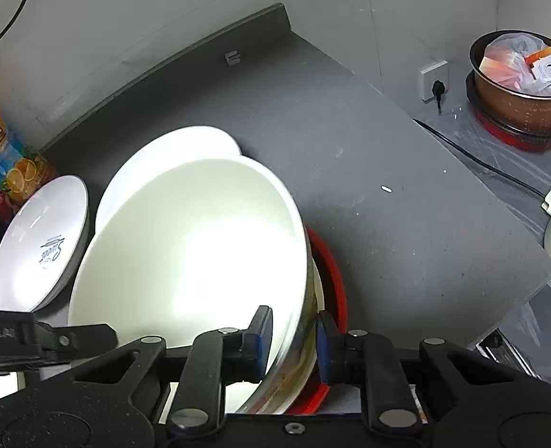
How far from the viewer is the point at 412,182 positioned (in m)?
0.282

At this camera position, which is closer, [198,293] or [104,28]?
[198,293]

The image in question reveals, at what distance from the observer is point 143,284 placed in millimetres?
201

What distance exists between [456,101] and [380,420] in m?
0.873

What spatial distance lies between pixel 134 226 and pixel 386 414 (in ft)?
0.584

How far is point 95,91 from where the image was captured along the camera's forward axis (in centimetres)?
44.8

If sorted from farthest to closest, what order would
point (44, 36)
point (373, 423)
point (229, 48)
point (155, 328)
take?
point (229, 48), point (44, 36), point (155, 328), point (373, 423)

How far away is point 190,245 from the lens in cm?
20.6

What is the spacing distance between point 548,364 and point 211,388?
0.556 m

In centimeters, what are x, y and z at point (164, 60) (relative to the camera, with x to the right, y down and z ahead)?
(-16.3, -23.7, 46.2)

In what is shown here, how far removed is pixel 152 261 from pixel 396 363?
16.4 centimetres

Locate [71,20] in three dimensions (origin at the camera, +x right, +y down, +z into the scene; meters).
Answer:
(-0.275, -0.270, 0.360)

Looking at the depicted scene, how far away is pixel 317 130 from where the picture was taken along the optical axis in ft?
1.146

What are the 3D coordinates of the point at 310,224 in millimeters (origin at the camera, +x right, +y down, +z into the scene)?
(29, 0, 292)

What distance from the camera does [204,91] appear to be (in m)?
0.458

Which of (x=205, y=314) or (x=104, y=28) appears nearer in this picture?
(x=205, y=314)

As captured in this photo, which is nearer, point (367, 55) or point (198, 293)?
point (198, 293)

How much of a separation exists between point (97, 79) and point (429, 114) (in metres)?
0.695

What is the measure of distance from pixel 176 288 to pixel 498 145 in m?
0.585

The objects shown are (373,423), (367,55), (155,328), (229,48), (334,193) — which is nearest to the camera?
(373,423)

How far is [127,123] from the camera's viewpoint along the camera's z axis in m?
0.486

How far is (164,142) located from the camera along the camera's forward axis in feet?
1.238

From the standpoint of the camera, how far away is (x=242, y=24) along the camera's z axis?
45.4 centimetres
